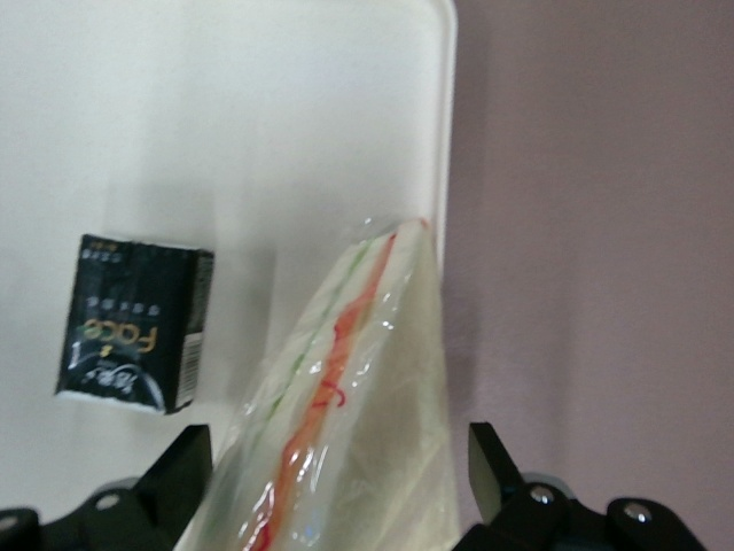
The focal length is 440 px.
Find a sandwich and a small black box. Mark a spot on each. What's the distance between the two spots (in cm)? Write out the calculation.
Sandwich: pixel (344, 402), depth ≈ 14.2 cm
Small black box: pixel (134, 327), depth ≈ 19.0 cm
Gap in the image plane ≈ 9.6 cm
Depth gap = 19.0 − 14.2 = 4.8 cm
Distance = √(gap in the image plane² + depth gap²) = √(9.6² + 4.8²) = 10.7 cm
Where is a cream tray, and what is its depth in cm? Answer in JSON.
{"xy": [229, 138], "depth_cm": 22.3}
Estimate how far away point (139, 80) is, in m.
0.23
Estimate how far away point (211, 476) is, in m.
0.14
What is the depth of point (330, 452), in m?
0.13
